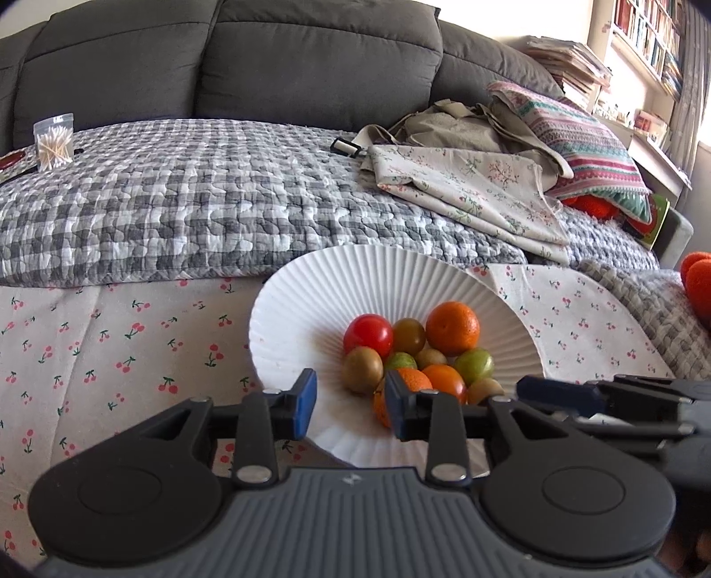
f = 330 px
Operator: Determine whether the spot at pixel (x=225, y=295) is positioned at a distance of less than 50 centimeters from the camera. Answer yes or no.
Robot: Yes.
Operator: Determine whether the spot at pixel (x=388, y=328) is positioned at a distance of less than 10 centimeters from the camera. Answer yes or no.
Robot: No.
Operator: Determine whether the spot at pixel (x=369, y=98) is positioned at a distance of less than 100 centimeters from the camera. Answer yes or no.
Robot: Yes.
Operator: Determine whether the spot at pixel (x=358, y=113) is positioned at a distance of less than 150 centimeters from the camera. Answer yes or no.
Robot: Yes.
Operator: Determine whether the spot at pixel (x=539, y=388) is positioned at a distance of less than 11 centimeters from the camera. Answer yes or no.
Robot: No.
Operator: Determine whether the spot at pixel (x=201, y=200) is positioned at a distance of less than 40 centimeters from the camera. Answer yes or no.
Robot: Yes.
